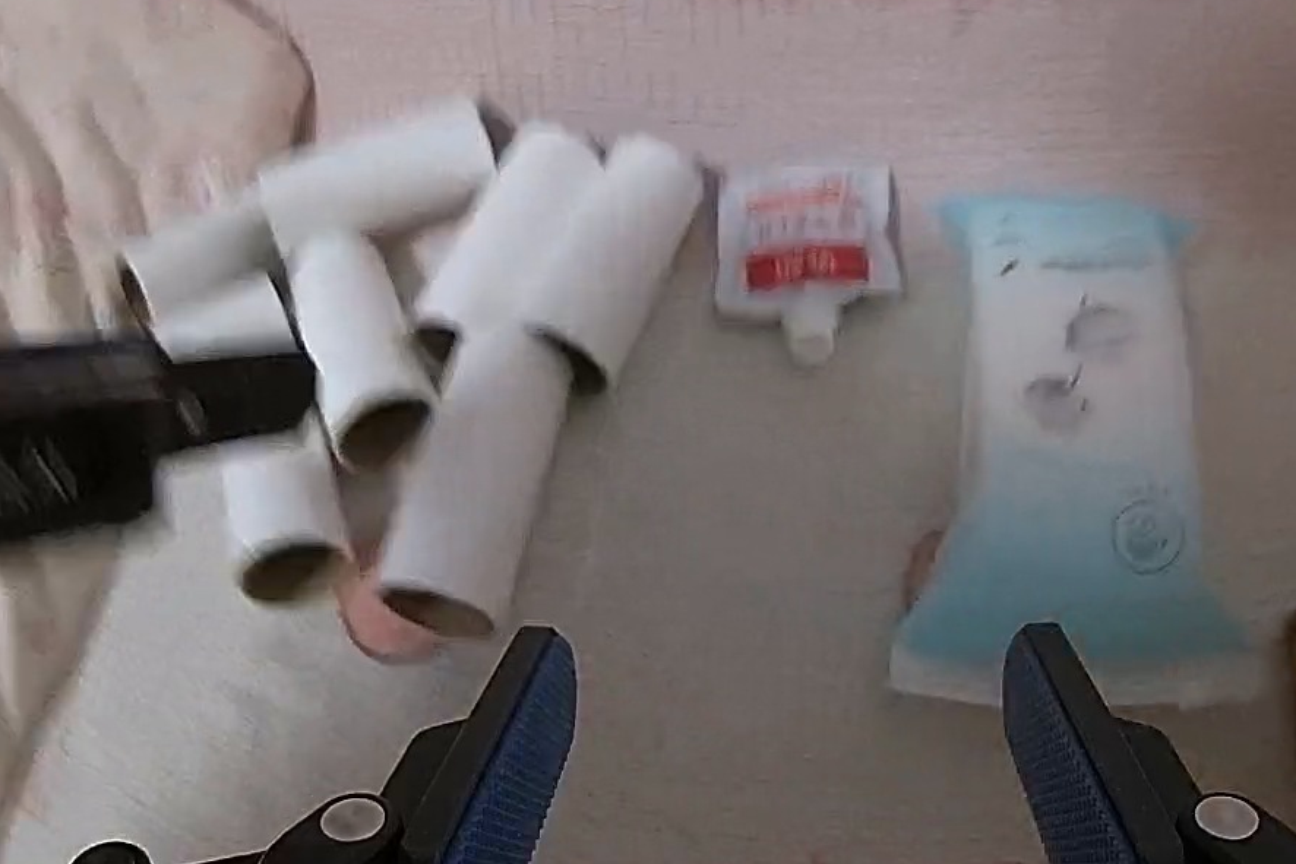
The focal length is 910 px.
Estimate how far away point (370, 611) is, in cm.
27.7
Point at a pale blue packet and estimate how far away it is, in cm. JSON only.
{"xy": [1077, 528], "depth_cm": 26.4}
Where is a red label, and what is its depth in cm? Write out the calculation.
Location: (834, 258)
Opposite edges: (745, 272), (867, 261)
Size in the image = sqrt((867 - 745)^2 + (272 - 261)^2) = 122 px
Physical size: about 4.8 cm
Distance from the camera = focal length * physical size / size in the image = 910 * 4.8 / 122 = 35.8 cm
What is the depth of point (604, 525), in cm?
29.0
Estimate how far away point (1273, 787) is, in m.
0.217
